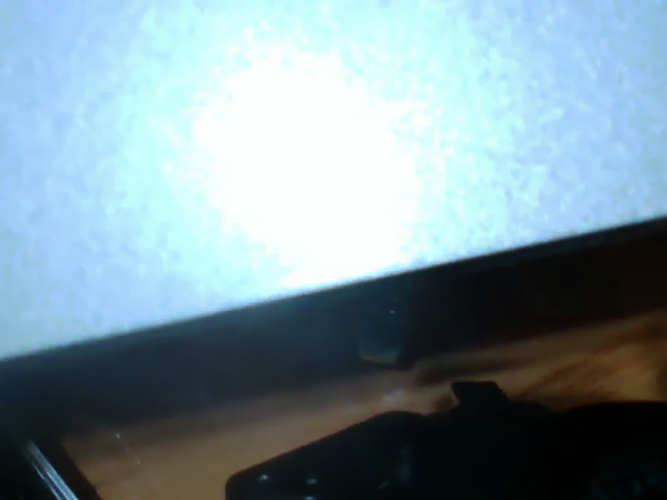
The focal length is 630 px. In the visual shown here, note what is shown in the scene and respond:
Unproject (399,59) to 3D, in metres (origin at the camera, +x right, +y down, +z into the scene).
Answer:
(0.007, -0.022, 0.071)

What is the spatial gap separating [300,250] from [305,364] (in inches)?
10.74

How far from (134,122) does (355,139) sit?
0.082 feet

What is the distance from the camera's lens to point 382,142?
0.232ft

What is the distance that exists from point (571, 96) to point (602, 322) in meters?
0.286

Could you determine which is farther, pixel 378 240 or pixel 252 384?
pixel 252 384

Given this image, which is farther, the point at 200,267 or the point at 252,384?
the point at 252,384

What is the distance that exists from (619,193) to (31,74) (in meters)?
0.068

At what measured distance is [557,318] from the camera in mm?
328

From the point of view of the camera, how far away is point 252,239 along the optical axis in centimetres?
7.1

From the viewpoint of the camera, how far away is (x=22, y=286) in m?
0.073

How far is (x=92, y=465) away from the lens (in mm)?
340

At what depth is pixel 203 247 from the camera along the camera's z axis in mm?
72

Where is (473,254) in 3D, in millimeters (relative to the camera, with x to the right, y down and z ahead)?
(16, 1, 69)

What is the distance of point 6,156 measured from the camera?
7.4 centimetres

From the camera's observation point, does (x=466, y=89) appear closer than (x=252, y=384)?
Yes

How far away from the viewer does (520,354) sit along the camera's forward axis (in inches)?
12.89

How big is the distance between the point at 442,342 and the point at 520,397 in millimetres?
49

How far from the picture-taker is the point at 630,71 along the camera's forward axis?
0.226 feet

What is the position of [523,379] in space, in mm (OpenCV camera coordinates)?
(100, 68, 326)
